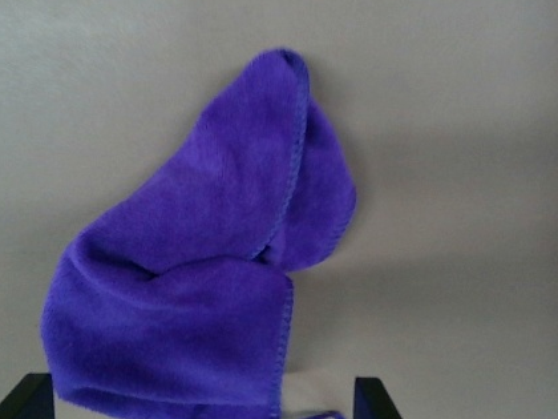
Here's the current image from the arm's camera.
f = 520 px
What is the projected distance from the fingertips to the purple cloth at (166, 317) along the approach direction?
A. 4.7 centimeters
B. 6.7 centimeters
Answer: B
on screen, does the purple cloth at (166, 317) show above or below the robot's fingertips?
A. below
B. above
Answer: B
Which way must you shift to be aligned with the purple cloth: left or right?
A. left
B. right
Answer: A
